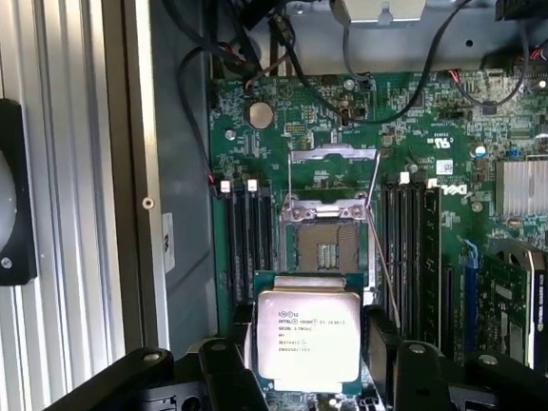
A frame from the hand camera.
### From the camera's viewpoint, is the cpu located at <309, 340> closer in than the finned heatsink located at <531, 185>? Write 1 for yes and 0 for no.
1

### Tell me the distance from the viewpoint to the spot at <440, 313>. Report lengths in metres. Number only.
0.299

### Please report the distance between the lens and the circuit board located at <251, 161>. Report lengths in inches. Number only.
11.8

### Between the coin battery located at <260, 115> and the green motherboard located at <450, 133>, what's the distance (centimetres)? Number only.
15.1

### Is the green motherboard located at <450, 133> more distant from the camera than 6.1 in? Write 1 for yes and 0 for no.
1

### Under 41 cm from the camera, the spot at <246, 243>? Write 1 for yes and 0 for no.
1

